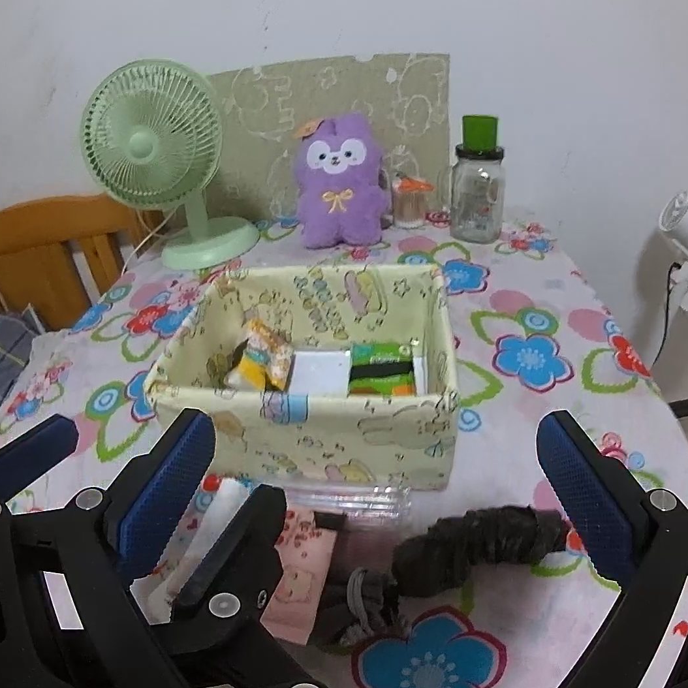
need width of the purple plush
12.2 cm
What depth would a depth sensor at the camera report for the pink pack?
17.3 cm
Depth to the yellow cartoon-print fabric bin, please.
22.6 cm
From the camera, how far is the dark grey rolled cloth?
18.8 cm
Camera distance of the purple plush?
56.0 cm
